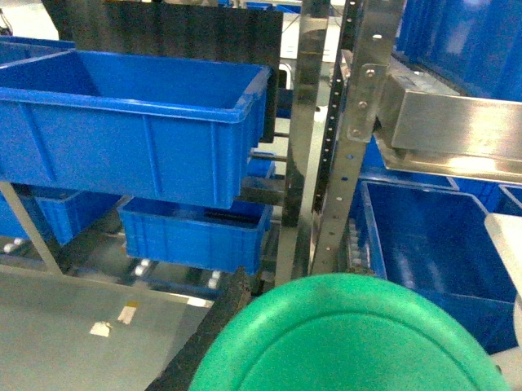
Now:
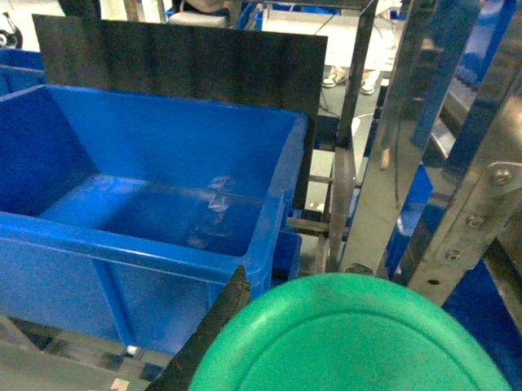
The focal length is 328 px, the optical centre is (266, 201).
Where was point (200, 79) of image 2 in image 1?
[193, 43]
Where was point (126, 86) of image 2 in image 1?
[138, 51]
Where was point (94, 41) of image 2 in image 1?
[114, 17]
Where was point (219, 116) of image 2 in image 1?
[208, 69]
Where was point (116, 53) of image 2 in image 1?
[131, 25]
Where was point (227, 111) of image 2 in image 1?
[214, 65]
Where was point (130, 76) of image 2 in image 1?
[141, 43]
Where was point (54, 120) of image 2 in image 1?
[81, 78]
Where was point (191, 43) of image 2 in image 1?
[187, 17]
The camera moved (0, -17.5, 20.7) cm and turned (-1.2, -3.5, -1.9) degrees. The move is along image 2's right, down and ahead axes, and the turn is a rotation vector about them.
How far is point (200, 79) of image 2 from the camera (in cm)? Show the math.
Same point in image 1: (193, 43)
Lens distortion: small
Without the rotation = (193, 43) rotated by (1.2, 3.5, 1.9) degrees = (218, 34)
Disparity in y = 34 - 79 = -45 px
Pixels from centre = 34 - 201 = -167 px
Depth = (focal length * move down - pixels from centre * move ahead) / disparity = (328 * (-17.5) - (-167) * 20.7) / (-45) = (-5740 - (-3456.9)) / (-45) = -2283.1 / (-45) = 50.7 cm
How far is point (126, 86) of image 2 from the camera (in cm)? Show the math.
Same point in image 1: (138, 51)
Lens distortion: small
Without the rotation = (138, 51) rotated by (1.2, 3.5, 1.9) degrees = (164, 42)
Disparity in y = 42 - 86 = -44 px
Pixels from centre = 42 - 201 = -159 px
Depth = (focal length * move down - pixels from centre * move ahead) / disparity = (328 * (-17.5) - (-159) * 20.7) / (-44) = (-5740 - (-3291.3)) / (-44) = -2448.7 / (-44) = 55.7 cm
